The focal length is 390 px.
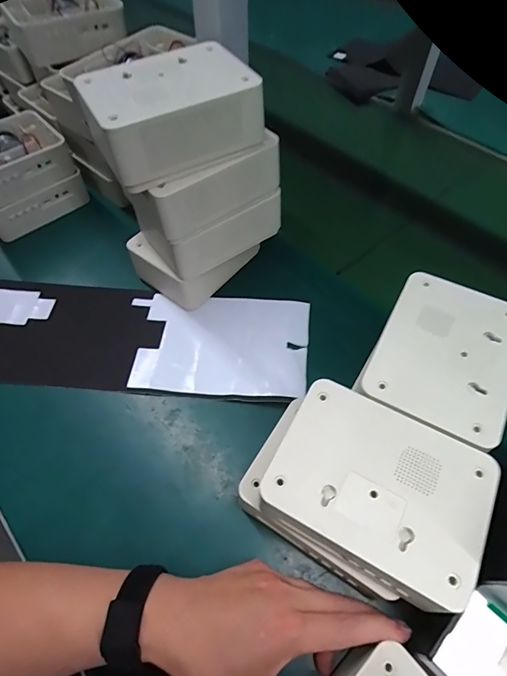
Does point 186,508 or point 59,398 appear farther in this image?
point 59,398

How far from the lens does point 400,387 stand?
297 mm

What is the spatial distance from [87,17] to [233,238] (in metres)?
0.369

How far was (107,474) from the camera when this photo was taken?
1.241 ft

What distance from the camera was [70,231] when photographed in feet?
1.968

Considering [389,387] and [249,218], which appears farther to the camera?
[249,218]

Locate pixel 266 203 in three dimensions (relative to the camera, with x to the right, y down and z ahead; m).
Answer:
(0.014, -0.145, 0.419)

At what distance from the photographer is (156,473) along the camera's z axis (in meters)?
0.377

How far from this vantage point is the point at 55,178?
534 millimetres

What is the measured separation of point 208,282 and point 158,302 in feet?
0.243

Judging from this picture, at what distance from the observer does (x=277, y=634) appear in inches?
9.83

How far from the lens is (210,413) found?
0.403 meters

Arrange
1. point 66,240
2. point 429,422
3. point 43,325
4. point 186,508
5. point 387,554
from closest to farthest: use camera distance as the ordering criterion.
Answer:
point 387,554, point 429,422, point 186,508, point 43,325, point 66,240

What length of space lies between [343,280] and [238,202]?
19.6 centimetres

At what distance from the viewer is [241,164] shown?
0.365 meters

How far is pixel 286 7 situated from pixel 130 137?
770mm

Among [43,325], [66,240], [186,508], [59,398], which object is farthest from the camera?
[66,240]

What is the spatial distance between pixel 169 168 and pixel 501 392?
0.323 m

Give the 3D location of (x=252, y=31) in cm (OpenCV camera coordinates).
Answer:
(-0.3, -60.1, 76.0)

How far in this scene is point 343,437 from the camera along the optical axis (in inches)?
11.01

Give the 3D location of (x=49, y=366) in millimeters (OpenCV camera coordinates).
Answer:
(-296, 42, 565)

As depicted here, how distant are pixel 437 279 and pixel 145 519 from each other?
346mm
